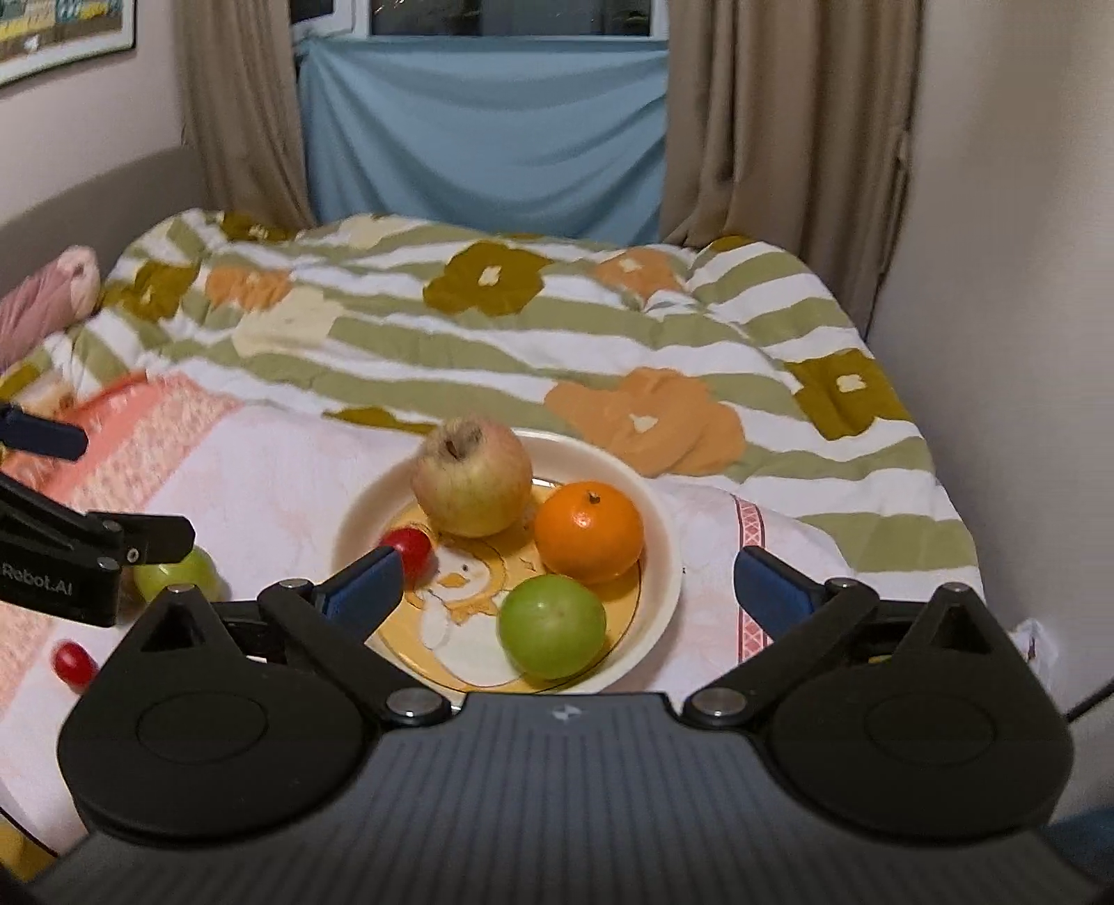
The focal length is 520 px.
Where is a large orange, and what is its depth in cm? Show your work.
Location: (585, 529)
Edge pixels: (533, 533), (643, 533)
Span in the image = 643 − 533 = 110 px
Actual span ≈ 6.1 cm
Distance = focal length × actual span / span in the image = 520 × 6.1 / 110 = 28.8 cm
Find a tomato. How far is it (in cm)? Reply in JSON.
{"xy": [411, 541], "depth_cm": 28.2}
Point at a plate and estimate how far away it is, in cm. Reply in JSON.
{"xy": [454, 655], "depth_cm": 25.2}
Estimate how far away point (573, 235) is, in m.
1.469
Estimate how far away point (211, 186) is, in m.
1.318
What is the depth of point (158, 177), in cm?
106.4
